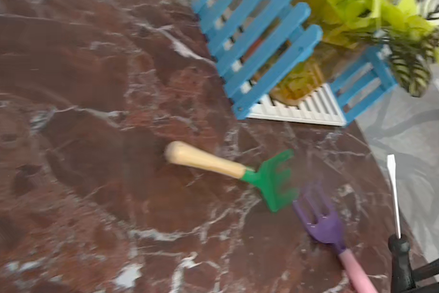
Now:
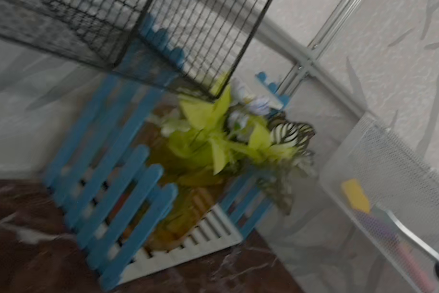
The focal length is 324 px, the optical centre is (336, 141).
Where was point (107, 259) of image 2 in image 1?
[240, 92]
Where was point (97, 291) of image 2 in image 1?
[230, 116]
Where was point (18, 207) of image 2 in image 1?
[174, 22]
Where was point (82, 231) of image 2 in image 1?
[221, 60]
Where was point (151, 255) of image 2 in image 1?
[274, 103]
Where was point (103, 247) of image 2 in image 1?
[238, 81]
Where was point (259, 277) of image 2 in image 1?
[355, 163]
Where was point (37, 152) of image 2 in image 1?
out of view
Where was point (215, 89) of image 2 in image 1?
out of view
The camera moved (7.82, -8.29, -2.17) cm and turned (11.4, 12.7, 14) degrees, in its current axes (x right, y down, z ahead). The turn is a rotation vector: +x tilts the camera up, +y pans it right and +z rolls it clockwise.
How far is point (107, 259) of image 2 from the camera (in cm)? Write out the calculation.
In image 1: (240, 92)
Lens distortion: small, but non-square pixels can throw off triangulation
Depth by eye ~ 44.3 cm
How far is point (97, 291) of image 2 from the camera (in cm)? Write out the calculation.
In image 1: (230, 116)
Lens distortion: small, but non-square pixels can throw off triangulation
Depth by eye ~ 42.3 cm
